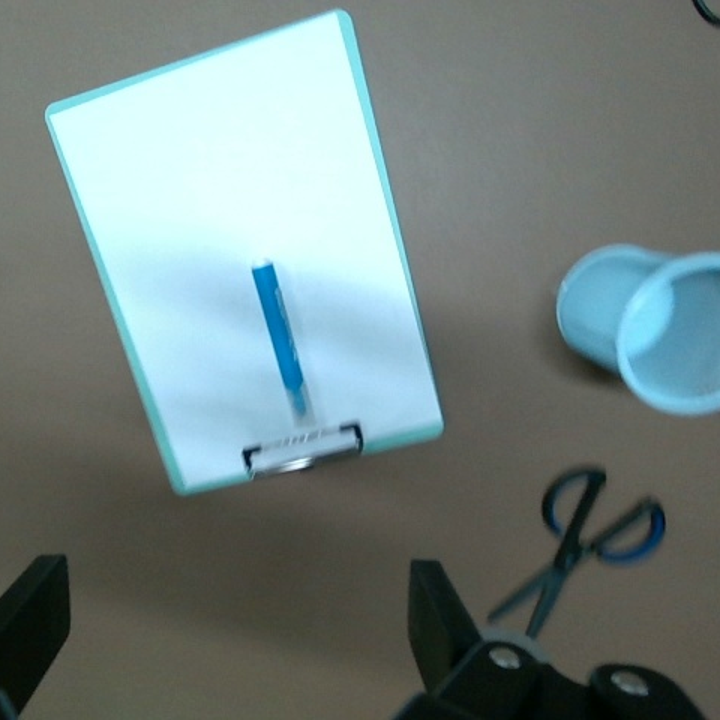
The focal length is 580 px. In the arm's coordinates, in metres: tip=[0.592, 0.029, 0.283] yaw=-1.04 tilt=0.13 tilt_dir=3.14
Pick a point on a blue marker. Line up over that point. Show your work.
Blue marker: pixel (279, 336)
Spot straight below the gripper: (287, 361)
Gap right in the image ≈ -0.005 m
Gap up in the image ≈ 0.018 m
Image right, in the arm's axes = (cos(yaw), sin(yaw)) = (cos(-1.04), sin(-1.04)) = (0.506, -0.862)
Image up, in the arm's axes = (-sin(yaw), cos(yaw)) = (0.862, 0.506)
Move = gap right × image right + gap up × image up = -0.005 × (0.506, -0.862) + 0.018 × (0.862, 0.506) = (0.013, 0.013) m
Target = tip + move = (0.592, 0.029) + (0.013, 0.013) = (0.605, 0.042) m
Length of the move = √(0.013² + 0.013²) = 0.018 m
Lined up before the move (within 0.02 m)? 0.018 < 0.02, so yes
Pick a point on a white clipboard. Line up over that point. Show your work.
White clipboard: pixel (206, 182)
Spot straight below the gripper: (287, 361)
Gap right in the image ≈ -0.057 m
Gap up in the image ≈ 0.128 m
Image right, in the arm's axes = (cos(yaw), sin(yaw)) = (cos(-1.04), sin(-1.04)) = (0.506, -0.862)
Image up, in the arm's axes = (-sin(yaw), cos(yaw)) = (0.862, 0.506)
Move = gap right × image right + gap up × image up = -0.057 × (0.506, -0.862) + 0.128 × (0.862, 0.506) = (0.081, 0.114) m
Target = tip + move = (0.592, 0.029) + (0.081, 0.114) = (0.673, 0.143) m
Length of the move = √(0.081² + 0.114²) = 0.140 m
Lined up before the move (within 0.02 m)? 0.140 ≥ 0.02, so no
